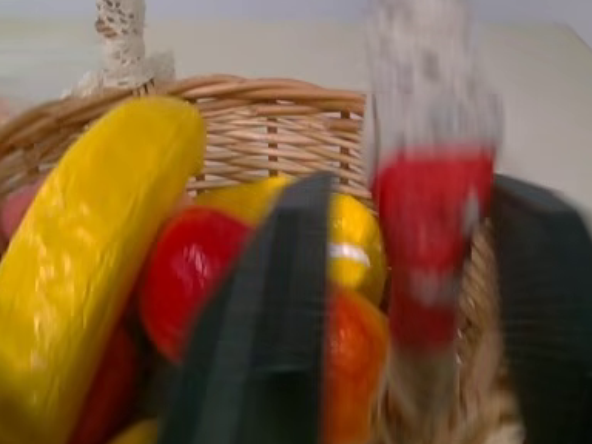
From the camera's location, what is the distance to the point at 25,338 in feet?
0.541

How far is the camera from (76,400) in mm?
170

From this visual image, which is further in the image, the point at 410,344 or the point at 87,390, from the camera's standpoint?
the point at 87,390

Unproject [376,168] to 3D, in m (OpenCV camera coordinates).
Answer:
(0.012, -0.008, 0.087)

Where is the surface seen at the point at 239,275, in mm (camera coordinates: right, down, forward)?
(-6, 6, 74)

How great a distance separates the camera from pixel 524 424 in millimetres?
76

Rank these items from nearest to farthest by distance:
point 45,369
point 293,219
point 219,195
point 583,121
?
point 293,219
point 45,369
point 219,195
point 583,121

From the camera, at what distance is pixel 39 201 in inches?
7.04

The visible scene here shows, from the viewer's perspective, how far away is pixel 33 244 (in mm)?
171

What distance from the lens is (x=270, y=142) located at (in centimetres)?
27.2

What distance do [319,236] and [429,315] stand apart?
2.8 cm

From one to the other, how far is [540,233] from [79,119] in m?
0.198

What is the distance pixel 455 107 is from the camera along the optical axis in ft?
0.267

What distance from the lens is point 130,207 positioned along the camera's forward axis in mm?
185

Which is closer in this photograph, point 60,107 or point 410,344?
point 410,344

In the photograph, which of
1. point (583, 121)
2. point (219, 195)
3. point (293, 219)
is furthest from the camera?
point (583, 121)

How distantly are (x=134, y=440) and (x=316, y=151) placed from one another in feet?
0.457

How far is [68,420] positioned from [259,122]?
0.478 ft

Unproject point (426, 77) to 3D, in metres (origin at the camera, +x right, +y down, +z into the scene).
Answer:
(0.018, -0.020, 0.082)

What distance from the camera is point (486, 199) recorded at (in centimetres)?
8.7

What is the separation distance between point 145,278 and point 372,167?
4.35 inches

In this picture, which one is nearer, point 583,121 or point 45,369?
point 45,369

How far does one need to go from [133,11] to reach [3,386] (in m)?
0.141
